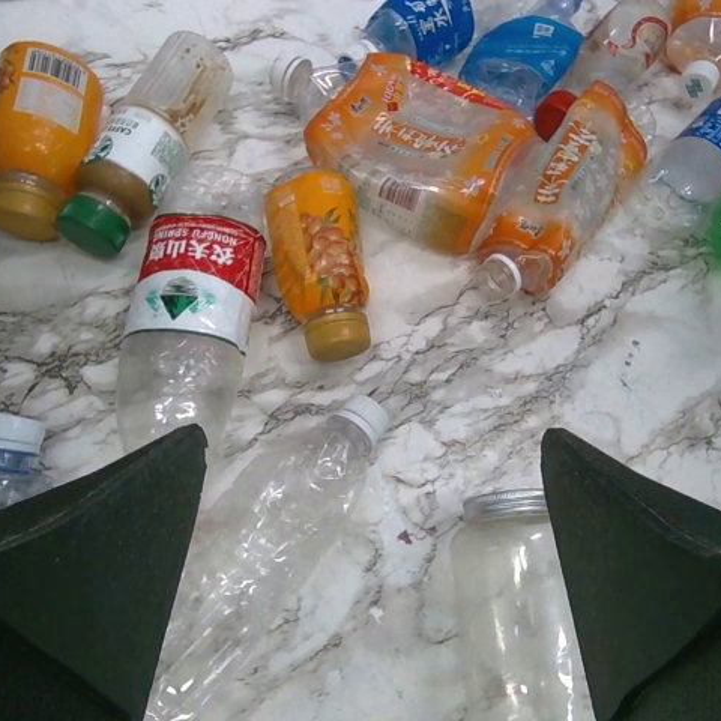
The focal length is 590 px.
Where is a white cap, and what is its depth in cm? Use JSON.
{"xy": [8, 431], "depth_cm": 30.1}
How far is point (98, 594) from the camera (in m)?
0.10
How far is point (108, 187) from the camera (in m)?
0.36
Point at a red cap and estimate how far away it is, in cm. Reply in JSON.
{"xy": [552, 111], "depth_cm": 47.3}
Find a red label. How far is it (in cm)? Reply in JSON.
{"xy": [224, 248], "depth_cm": 35.1}
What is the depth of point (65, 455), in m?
0.34
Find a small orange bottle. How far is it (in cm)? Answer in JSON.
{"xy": [48, 96], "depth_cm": 36.4}
